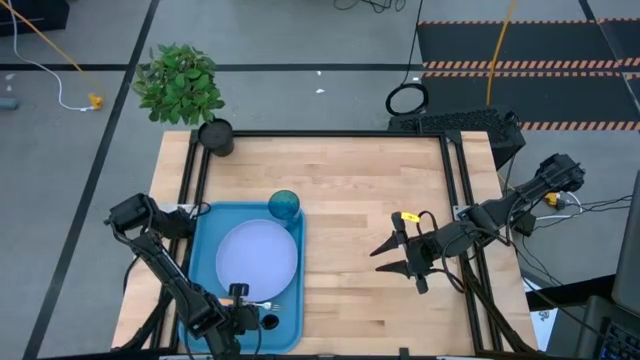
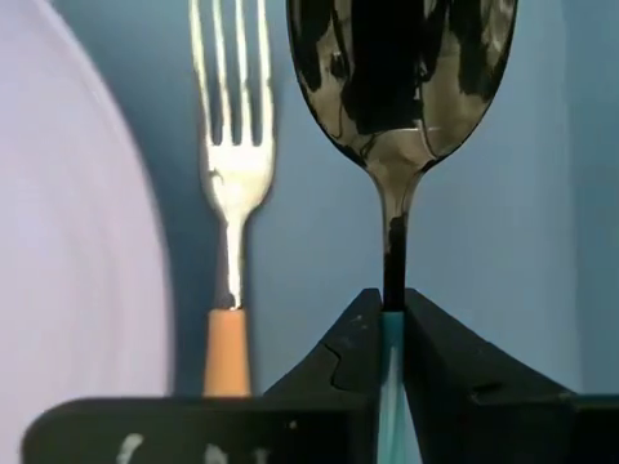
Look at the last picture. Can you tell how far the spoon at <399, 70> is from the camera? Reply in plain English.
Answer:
Roughly 81mm.
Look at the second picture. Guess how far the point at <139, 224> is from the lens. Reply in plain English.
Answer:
Around 117mm.
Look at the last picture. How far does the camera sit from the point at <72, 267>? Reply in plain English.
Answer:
130mm or so.
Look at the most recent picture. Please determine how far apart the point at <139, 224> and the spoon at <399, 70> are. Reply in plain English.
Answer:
About 78mm.
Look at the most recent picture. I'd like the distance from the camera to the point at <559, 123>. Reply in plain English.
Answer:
Maybe 127mm.
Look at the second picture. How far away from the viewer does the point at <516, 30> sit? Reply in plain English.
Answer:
Somewhere near 128mm.
